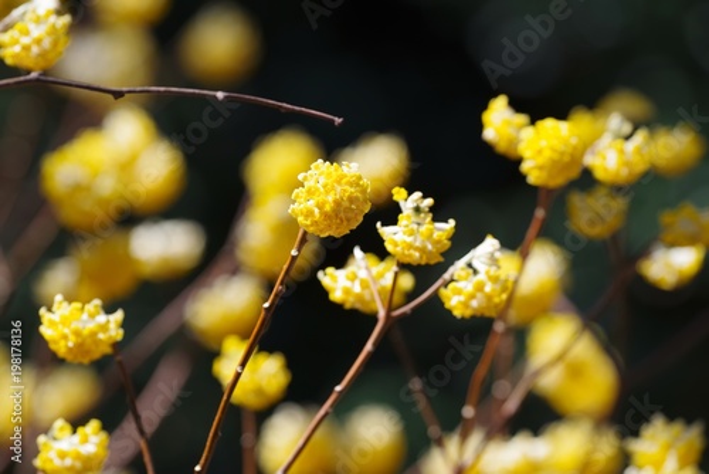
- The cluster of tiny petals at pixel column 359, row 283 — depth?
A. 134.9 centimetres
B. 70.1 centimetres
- B
